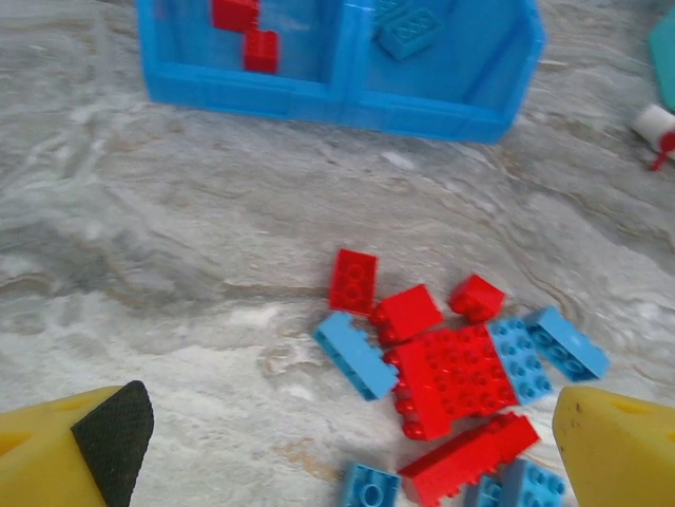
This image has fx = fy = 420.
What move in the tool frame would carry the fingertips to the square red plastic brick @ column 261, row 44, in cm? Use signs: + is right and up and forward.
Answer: -8.0, 8.2, 35.2
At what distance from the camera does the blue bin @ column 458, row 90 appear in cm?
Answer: 43.3
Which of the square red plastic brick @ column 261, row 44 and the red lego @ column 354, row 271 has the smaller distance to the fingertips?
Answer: red lego
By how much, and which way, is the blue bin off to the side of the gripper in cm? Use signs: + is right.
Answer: 11.6
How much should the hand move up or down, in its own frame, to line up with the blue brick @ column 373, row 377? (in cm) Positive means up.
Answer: -12.2
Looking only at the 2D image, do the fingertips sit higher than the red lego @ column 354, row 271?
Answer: No
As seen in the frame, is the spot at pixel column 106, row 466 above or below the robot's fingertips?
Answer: Below
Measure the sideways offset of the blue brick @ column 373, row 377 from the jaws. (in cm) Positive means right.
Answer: 1.8
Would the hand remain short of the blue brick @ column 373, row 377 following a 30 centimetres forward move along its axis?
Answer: No
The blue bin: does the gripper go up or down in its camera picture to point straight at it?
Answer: up
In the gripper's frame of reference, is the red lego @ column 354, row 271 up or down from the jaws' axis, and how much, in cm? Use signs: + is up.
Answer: -7.6
